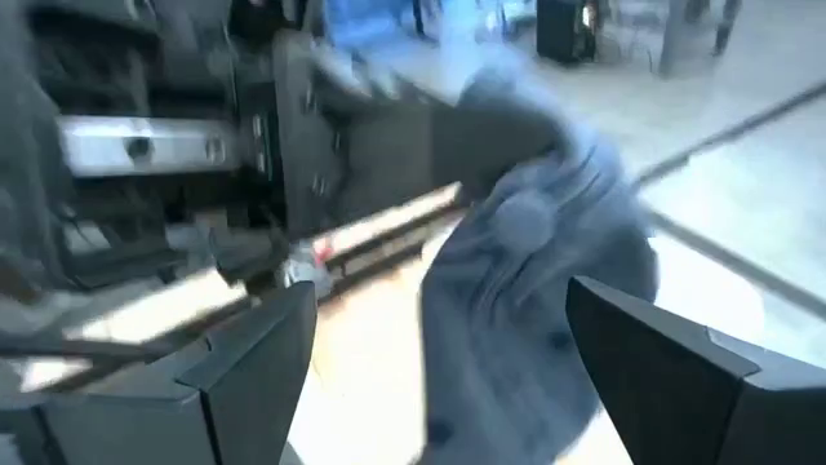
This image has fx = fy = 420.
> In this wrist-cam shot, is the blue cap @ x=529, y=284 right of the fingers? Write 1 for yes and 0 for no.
1
